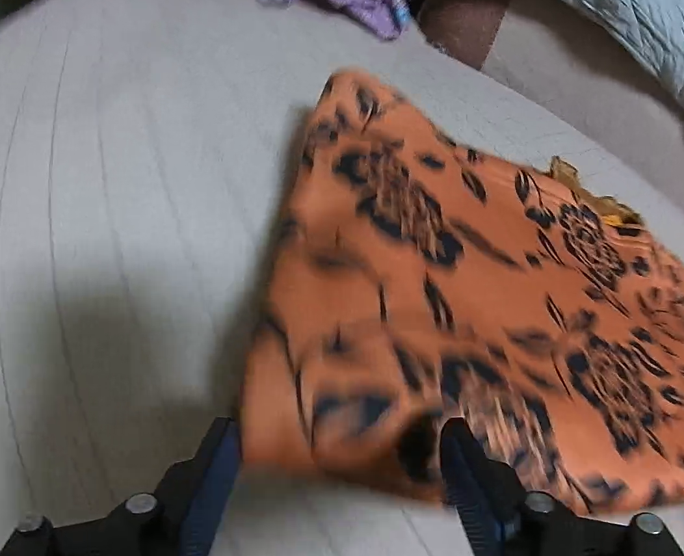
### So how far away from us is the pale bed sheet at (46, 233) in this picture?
16.3 centimetres

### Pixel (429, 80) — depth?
36.7 centimetres

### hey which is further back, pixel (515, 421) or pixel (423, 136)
pixel (423, 136)

